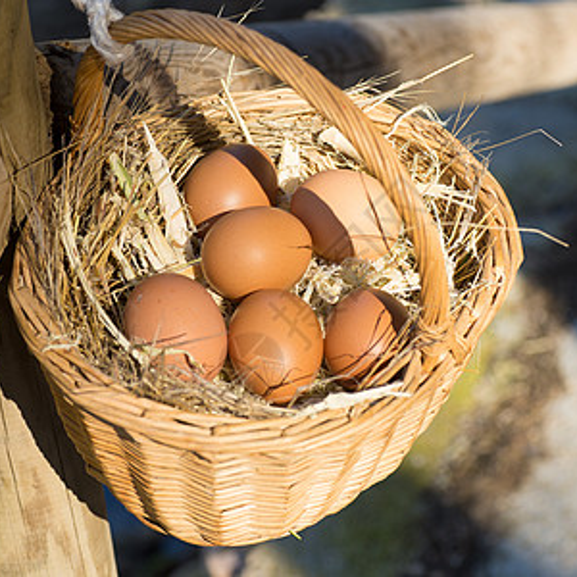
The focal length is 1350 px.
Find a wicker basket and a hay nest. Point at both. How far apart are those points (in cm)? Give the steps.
Wicker basket: at (299, 445), depth: about 54.8 cm
Hay nest: at (158, 233), depth: about 69.5 cm
Offset in the image plane: about 11.9 cm
Depth offset = 69.5 - 54.8 = 14.7 cm
Total distance = sqrt(offset in the image plane^2 + depth offset^2) = sqrt(11.9^2 + 14.7^2) = 18.9 cm
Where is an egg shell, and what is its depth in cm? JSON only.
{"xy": [275, 345], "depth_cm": 62.9}
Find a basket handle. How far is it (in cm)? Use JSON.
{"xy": [316, 99], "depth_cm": 56.3}
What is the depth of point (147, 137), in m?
0.68
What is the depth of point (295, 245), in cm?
67.8
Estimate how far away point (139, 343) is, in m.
0.62
